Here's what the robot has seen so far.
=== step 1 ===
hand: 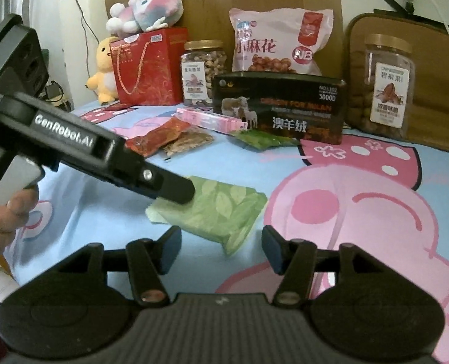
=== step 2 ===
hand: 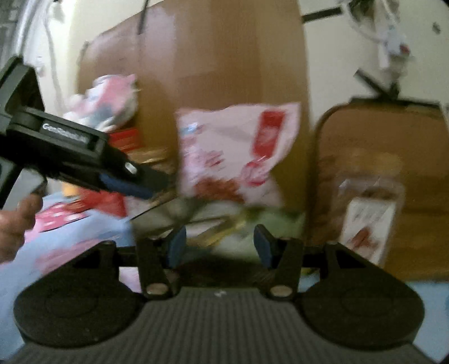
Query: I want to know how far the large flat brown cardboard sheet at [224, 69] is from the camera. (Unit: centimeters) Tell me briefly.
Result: I'd estimate 36.8 cm.
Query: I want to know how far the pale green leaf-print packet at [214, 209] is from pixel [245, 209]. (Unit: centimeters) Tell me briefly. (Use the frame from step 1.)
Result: About 2.2 cm apart.
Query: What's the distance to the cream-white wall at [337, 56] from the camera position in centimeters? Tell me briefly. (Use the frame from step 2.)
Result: Estimated at 27.8 cm.
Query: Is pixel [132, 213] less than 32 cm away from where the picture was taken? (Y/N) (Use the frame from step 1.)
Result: Y
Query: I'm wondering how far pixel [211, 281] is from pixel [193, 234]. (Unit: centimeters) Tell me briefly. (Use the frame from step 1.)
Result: It's about 4.1 cm.
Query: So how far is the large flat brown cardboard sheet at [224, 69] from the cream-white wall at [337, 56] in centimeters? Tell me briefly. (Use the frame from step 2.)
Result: Looks like 21.7 cm.
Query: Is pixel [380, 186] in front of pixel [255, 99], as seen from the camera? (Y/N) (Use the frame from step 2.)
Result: Y
